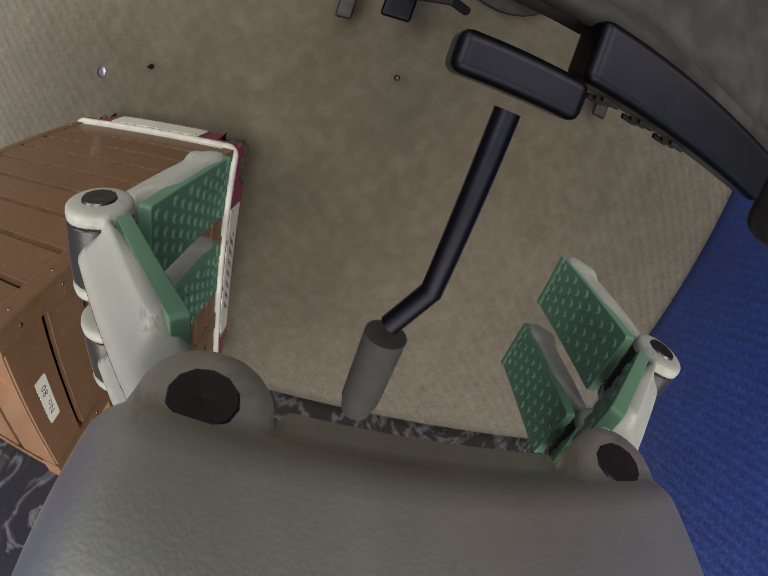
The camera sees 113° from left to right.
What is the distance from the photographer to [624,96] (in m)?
0.200

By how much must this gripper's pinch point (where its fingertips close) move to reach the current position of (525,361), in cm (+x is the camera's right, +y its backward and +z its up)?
(5.0, -0.2, -3.2)

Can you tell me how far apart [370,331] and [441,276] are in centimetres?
7.6

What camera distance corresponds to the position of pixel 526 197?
103.6 cm

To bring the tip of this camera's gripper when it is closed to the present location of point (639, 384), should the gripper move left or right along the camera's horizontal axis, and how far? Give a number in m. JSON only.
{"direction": "right", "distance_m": 0.054}

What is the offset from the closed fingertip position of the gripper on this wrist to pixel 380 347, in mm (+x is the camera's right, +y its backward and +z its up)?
(-3, -167, -51)

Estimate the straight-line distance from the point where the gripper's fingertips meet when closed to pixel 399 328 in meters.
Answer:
0.173

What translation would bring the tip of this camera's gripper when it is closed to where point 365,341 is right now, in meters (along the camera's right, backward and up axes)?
(-0.015, -0.175, -0.048)

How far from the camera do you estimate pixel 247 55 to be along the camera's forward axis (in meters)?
0.834

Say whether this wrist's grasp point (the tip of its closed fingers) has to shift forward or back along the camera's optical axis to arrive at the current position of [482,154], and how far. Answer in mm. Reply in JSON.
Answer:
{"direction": "forward", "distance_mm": 97}

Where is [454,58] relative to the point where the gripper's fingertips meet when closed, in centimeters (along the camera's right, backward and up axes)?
(4.0, -6.5, 12.6)

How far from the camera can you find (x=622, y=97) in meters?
0.201

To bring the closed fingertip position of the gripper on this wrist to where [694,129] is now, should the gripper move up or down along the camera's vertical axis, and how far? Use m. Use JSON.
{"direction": "up", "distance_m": 0.111}

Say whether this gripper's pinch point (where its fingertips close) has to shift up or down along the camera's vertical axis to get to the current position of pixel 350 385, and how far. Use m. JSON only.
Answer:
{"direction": "down", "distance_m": 0.091}

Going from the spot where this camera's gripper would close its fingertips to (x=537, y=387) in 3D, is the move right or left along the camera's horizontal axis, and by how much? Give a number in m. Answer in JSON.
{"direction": "right", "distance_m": 0.051}

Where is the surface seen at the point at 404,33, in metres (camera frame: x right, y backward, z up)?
(0.050, -0.814, 0.626)

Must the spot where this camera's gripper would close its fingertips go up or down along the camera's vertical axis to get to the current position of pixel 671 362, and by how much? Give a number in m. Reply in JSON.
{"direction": "down", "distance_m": 0.025}

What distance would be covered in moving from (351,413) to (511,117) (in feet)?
0.913

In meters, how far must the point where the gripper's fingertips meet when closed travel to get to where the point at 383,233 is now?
0.985
